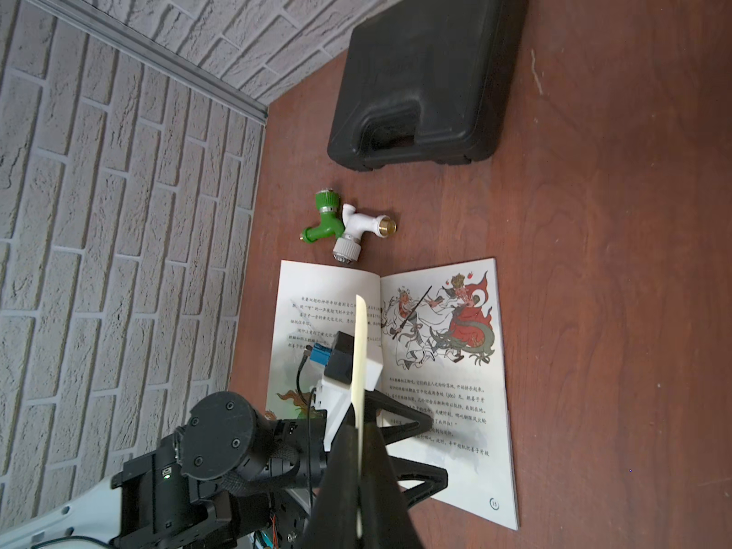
Depth reading at the surface at (653, 297)? Reply in plain English. The surface at (653, 297) lies at roughly 0.235 m from the camera.
Depth reading at the surface at (482, 527)? Reply in plain English. The surface at (482, 527) lies at roughly 0.302 m from the camera.
Depth reading at the surface at (384, 172)? Reply in plain English. The surface at (384, 172) lies at roughly 0.453 m from the camera.
Depth reading at the surface at (117, 62)? Reply in plain English. The surface at (117, 62) lies at roughly 0.625 m from the camera.
